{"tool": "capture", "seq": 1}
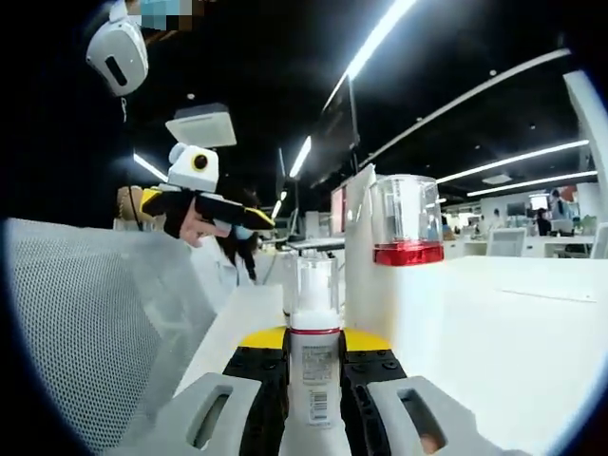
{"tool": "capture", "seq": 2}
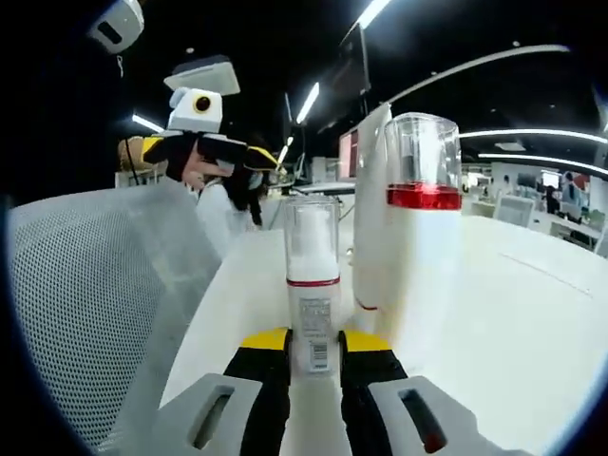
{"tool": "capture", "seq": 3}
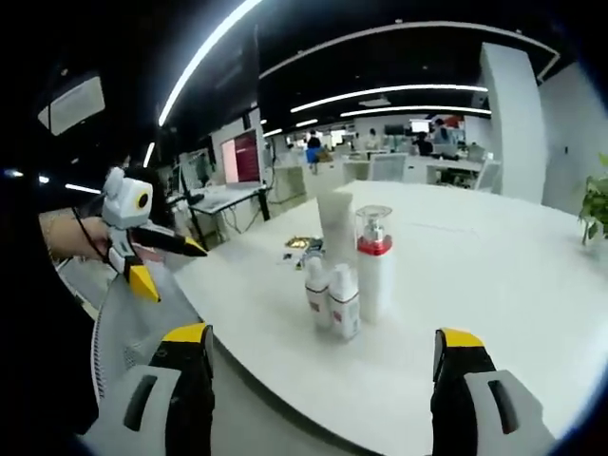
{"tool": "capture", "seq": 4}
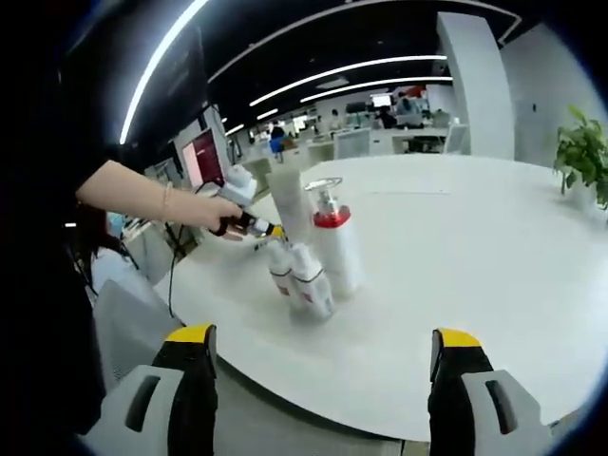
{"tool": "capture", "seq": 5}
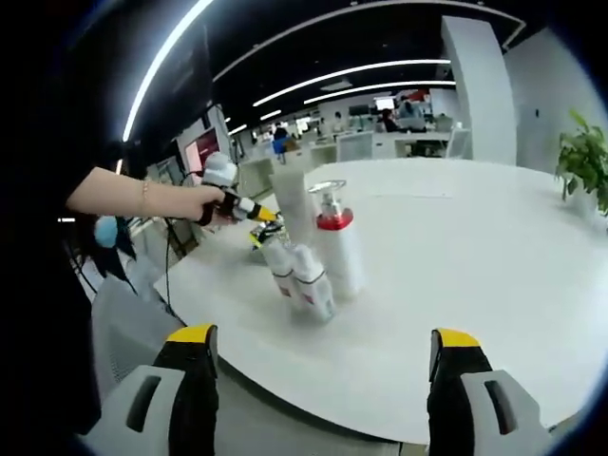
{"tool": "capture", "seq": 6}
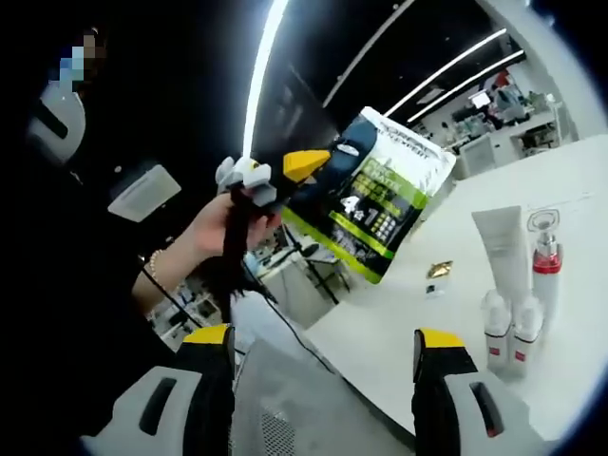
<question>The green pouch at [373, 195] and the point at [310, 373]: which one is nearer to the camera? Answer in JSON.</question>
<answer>{"result": "green pouch at [373, 195]"}</answer>
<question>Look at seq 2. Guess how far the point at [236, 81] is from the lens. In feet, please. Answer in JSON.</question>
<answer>{"result_ft": 6.9}</answer>
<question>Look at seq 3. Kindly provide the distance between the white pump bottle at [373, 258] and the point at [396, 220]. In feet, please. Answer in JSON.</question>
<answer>{"result_ft": 1.4}</answer>
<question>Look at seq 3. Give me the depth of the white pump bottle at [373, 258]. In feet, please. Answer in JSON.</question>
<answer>{"result_ft": 0.7}</answer>
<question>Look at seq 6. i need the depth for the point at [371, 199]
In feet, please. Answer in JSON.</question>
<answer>{"result_ft": 0.6}</answer>
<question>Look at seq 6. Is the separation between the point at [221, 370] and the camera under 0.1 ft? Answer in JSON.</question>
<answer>{"result": false}</answer>
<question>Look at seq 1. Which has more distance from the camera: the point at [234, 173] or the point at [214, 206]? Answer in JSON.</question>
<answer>{"result": "point at [234, 173]"}</answer>
